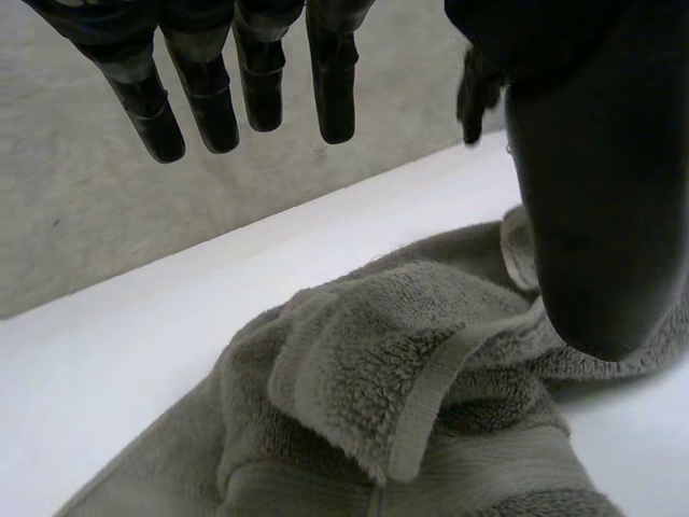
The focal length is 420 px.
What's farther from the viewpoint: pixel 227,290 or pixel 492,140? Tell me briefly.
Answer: Farther: pixel 492,140
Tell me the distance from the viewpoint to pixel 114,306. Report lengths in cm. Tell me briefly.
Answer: 52.3 cm.
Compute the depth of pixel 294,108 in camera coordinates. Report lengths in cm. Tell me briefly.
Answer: About 71.1 cm from the camera.
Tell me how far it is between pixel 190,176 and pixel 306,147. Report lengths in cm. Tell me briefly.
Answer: ~20.4 cm
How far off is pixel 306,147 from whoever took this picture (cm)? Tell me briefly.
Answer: Depth: 73.9 cm.
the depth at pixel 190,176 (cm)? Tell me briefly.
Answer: About 65.3 cm.
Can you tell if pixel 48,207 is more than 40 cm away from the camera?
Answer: yes
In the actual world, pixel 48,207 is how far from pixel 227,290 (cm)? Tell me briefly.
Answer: About 30.5 cm apart.
